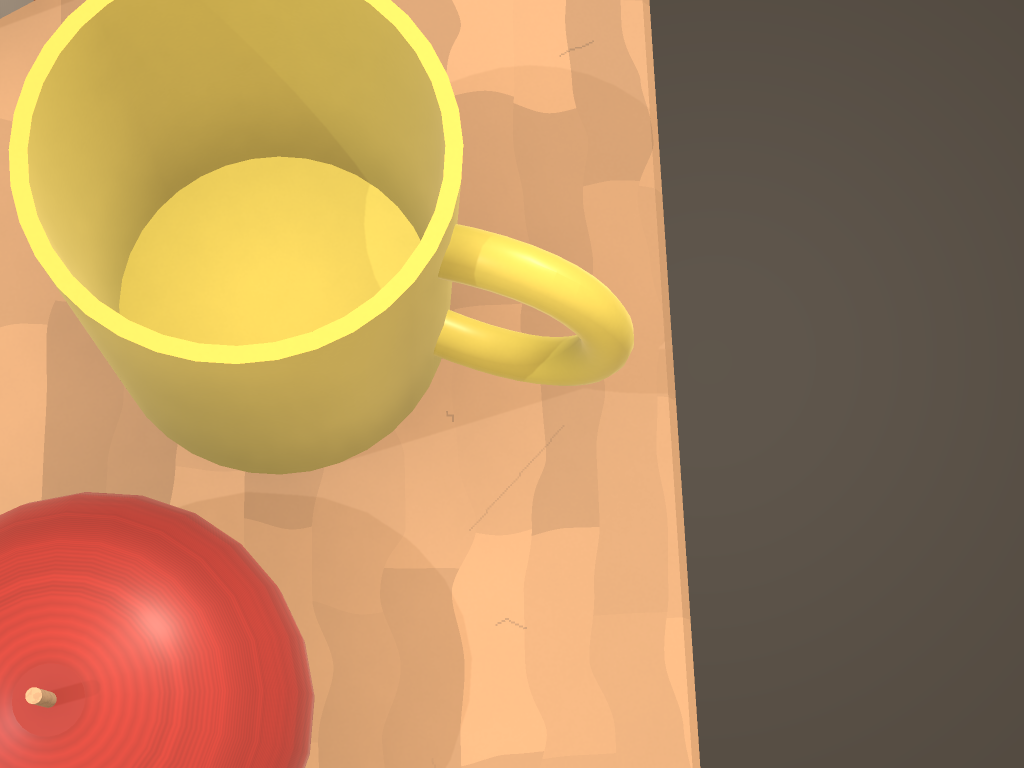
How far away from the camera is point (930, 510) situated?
3.450ft

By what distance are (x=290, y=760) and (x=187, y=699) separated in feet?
0.088

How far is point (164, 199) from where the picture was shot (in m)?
0.340

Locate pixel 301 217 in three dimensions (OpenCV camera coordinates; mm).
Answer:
(-46, -37, 343)

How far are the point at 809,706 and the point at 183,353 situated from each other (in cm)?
83.2

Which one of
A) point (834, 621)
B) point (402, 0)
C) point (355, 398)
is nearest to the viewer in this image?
point (355, 398)

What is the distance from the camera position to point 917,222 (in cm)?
110.5

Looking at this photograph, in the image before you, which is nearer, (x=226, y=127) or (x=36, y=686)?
(x=36, y=686)

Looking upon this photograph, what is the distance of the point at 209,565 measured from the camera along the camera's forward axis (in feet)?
0.878

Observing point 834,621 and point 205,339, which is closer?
point 205,339

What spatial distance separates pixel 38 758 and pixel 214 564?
43mm

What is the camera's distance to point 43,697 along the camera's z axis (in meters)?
0.238

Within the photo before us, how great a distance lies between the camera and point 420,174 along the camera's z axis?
1.012 feet

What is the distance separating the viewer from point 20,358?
0.335 m

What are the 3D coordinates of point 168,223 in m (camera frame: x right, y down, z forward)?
(-0.075, -0.035, 0.340)

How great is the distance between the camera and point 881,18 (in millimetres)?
1145

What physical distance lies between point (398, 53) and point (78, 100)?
2.25 inches
